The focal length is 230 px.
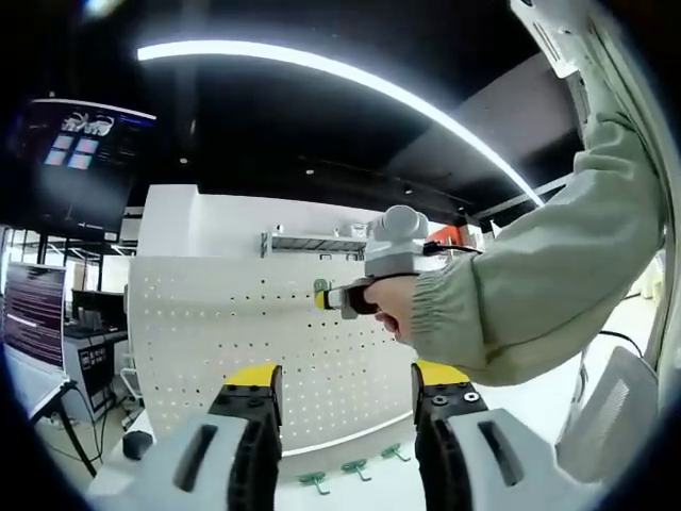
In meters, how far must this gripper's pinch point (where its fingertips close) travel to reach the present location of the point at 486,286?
0.103

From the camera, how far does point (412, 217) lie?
0.732 ft

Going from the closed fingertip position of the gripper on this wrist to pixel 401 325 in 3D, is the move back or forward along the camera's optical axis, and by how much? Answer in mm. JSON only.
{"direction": "forward", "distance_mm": 78}

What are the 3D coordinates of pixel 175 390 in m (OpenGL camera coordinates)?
(-0.273, -0.208, -0.239)

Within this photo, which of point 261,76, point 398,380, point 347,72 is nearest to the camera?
point 398,380

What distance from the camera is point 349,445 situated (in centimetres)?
33.0

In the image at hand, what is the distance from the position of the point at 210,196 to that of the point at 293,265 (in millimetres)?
2945

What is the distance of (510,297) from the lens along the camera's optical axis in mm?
111

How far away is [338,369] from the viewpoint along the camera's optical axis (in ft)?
1.245

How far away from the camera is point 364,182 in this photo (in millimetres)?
3216

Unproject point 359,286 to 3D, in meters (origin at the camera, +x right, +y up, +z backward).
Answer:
(0.016, -0.029, -0.253)

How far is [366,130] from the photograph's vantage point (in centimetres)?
234.9

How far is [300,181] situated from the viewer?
2933 mm

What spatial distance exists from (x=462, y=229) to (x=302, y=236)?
144.82 inches

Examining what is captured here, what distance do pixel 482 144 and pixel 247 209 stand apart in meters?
3.077

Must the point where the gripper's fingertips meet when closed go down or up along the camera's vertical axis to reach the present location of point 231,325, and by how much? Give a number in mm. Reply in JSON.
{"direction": "down", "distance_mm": 51}

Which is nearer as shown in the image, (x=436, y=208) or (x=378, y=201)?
(x=378, y=201)

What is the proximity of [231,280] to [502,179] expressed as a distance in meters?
4.696

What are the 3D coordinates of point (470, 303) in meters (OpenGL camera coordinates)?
(0.085, -0.029, -0.133)

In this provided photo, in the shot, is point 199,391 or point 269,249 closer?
point 199,391

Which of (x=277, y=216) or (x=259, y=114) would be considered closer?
(x=259, y=114)

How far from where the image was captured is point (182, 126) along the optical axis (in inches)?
63.82

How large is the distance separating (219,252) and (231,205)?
26.19 inches

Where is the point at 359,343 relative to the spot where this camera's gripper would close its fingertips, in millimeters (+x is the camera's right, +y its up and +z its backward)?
(30, -106, -285)

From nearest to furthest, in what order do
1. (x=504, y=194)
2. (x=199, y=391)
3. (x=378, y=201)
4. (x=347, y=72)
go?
(x=199, y=391)
(x=347, y=72)
(x=378, y=201)
(x=504, y=194)

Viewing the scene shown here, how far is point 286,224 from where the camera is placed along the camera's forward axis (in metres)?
3.010

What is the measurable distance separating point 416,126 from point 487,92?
1.034 m
